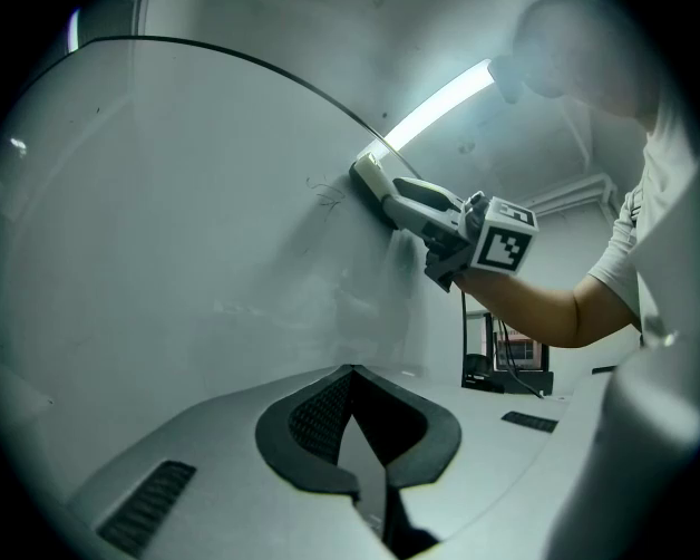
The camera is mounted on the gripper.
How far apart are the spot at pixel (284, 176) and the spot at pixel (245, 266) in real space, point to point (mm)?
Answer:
Somewhere around 107 mm.
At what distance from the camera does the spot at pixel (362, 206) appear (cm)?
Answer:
The depth is 22.6 cm.
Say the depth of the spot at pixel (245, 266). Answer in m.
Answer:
Roughly 0.122 m.
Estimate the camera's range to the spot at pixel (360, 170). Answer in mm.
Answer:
Approximately 187 mm.
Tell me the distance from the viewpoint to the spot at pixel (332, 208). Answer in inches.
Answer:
Maybe 7.5 in.
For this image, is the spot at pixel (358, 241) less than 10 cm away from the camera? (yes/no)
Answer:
no
